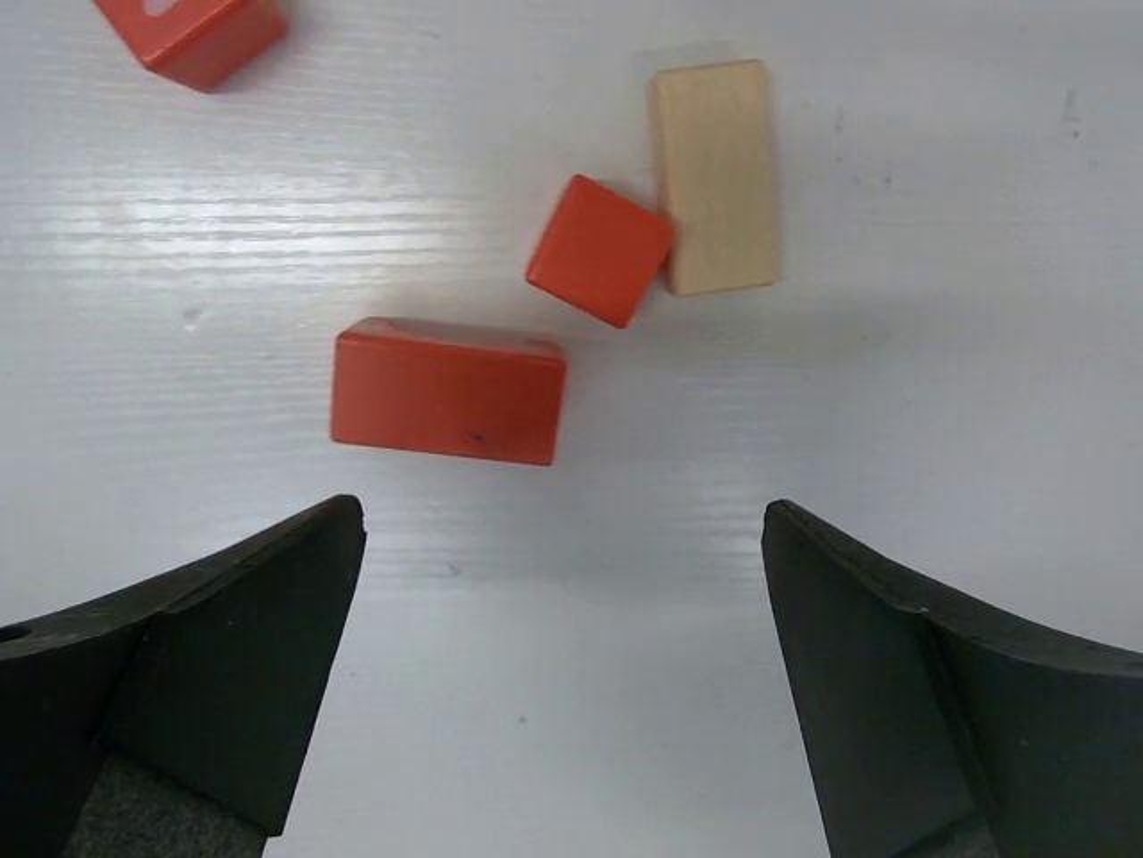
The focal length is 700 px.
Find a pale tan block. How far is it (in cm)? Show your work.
Pixel: (708, 108)
Endpoints: (706, 66), (727, 289)
Size in the image = sqrt((727 - 706)^2 + (289 - 66)^2) = 224 px
Physical size: about 5.8 cm
Depth = focal length * physical size / size in the image = 700 * 5.8 / 224 = 18.1 cm
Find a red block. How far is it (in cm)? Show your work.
Pixel: (600, 251)
Endpoints: (549, 226), (653, 278)
Size in the image = sqrt((653 - 549)^2 + (278 - 226)^2) = 116 px
Physical size: about 2.9 cm
Depth = focal length * physical size / size in the image = 700 * 2.9 / 116 = 17.5 cm
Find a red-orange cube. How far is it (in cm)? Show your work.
Pixel: (418, 385)
Endpoints: (334, 377), (561, 402)
Size in the image = sqrt((561 - 334)^2 + (402 - 377)^2) = 228 px
Physical size: about 5.8 cm
Depth = focal length * physical size / size in the image = 700 * 5.8 / 228 = 17.8 cm
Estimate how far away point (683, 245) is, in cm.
19.2
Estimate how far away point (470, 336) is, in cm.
20.8
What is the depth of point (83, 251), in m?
0.192
